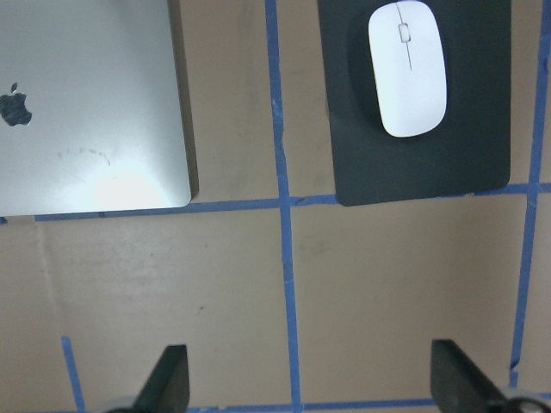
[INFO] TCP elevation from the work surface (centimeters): 23.8
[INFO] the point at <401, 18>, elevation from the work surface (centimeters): 1.9
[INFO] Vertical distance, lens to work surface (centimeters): 37.8
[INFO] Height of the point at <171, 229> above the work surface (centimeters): 0.0
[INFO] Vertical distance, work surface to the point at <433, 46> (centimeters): 2.3
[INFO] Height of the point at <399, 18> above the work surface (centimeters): 1.9
